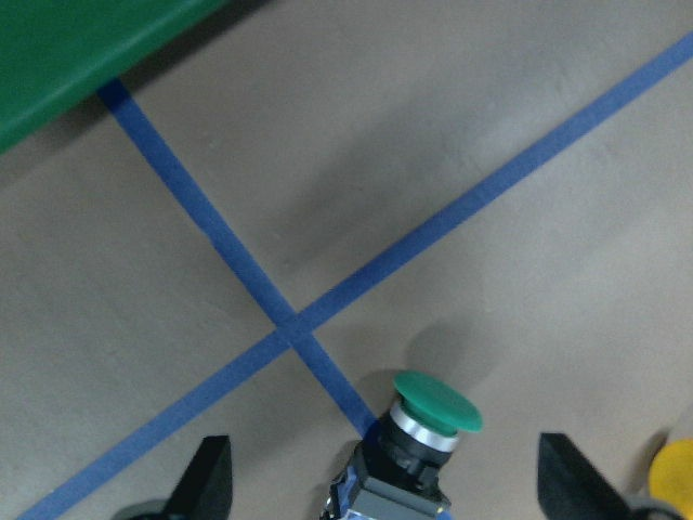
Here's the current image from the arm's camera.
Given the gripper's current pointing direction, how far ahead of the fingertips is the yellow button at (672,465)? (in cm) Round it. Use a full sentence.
In the pointing direction, the distance still to close between the jaws and the yellow button at (672,465) is 6 cm.
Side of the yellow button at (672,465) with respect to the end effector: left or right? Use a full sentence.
Relative to the end effector, the yellow button at (672,465) falls on the right.
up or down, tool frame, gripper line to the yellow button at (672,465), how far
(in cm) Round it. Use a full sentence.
Relative to where the jaws point in the wrist view, the yellow button at (672,465) is 4 cm down.
